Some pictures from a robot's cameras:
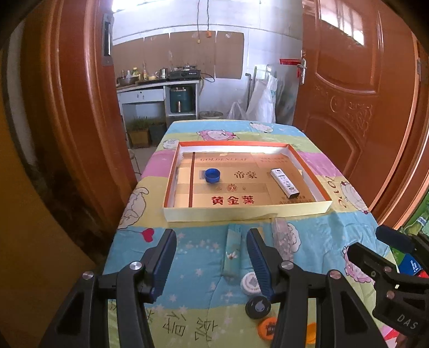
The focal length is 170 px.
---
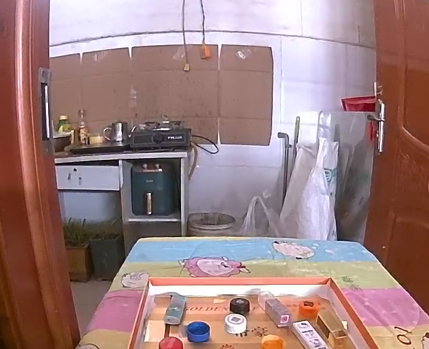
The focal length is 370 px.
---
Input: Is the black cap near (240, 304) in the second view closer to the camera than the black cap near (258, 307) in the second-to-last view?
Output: Nope.
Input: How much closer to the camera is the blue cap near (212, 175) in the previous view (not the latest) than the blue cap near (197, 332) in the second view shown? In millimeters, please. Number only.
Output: 93
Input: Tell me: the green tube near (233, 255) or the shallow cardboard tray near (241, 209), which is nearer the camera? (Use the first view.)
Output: green tube
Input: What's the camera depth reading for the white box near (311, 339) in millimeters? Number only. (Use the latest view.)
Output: 416
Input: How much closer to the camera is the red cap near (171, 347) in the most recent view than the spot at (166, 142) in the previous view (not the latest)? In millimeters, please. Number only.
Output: 103
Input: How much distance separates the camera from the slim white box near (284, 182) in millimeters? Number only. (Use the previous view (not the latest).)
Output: 324
